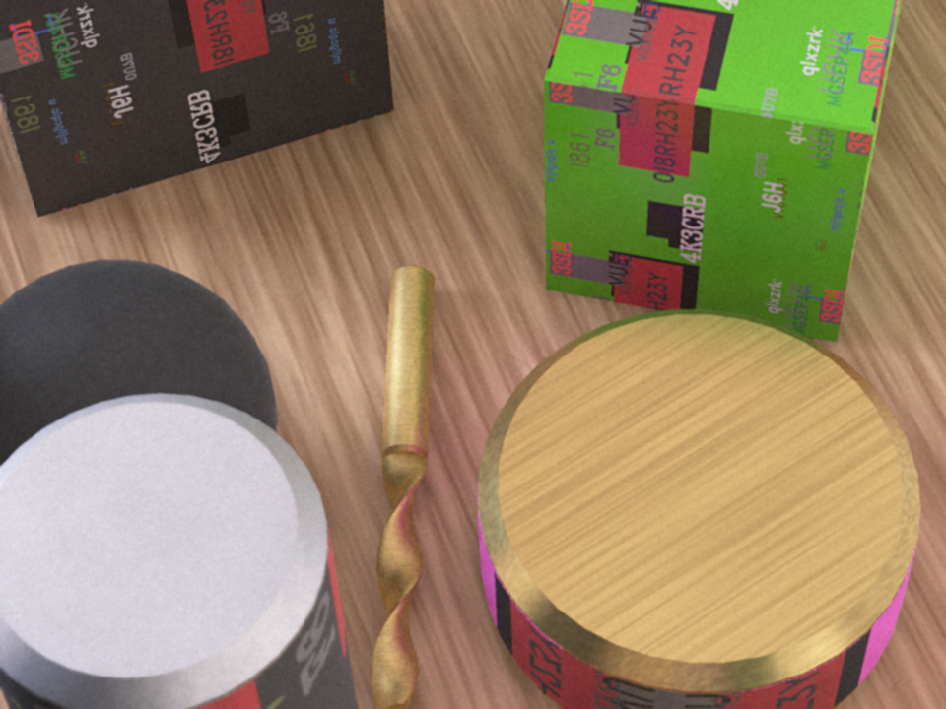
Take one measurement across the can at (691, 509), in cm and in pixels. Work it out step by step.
True size ≈ 8.4 cm
Endpoints: (478, 509), (919, 509)
Apparent size = 919 - 478 = 441 px
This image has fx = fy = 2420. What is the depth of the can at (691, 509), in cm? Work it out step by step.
Distance = focal length * true size / apparent size = 2420 * 8.4 / 441 = 46.1 cm
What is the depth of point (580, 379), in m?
0.476
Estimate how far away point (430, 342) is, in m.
0.516
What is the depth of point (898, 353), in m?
0.519
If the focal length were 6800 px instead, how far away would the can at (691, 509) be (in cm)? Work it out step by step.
Distance = focal length * true size / apparent size = 6800 * 8.4 / 441 = 129.5 cm
